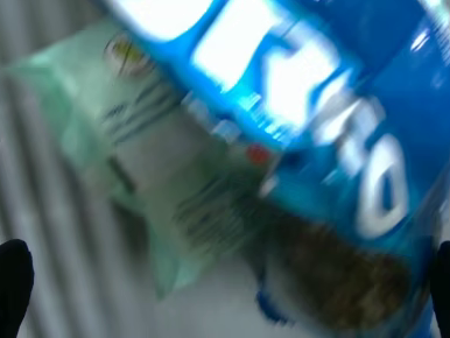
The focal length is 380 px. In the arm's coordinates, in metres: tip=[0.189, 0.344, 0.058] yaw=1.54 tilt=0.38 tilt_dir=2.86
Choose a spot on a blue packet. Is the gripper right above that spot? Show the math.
Blue packet: at (267, 5)
Where the gripper would land: (209, 195)
Error right in the picture: about 0.007 m
Error up in the picture: about 0.062 m
Picture right, in the arm's axes = (cos(yaw), sin(yaw)) = (cos(1.54), sin(1.54)) = (0.031, 1.000)
Picture up, in the arm's axes = (-sin(yaw), cos(yaw)) = (-1.000, 0.031)
Move = error right * picture right + error up * picture up = 0.007 * (0.031, 1.000) + 0.062 * (-1.000, 0.031) = (-0.062, 0.009) m
Target = tip + move = (0.189, 0.344) + (-0.062, 0.009) = (0.127, 0.353) m
Distance to move = sqrt((-0.062)^2 + 0.009^2) = 0.063 m
Lined up (within 0.02 m)? 0.063 >= 0.02, so no
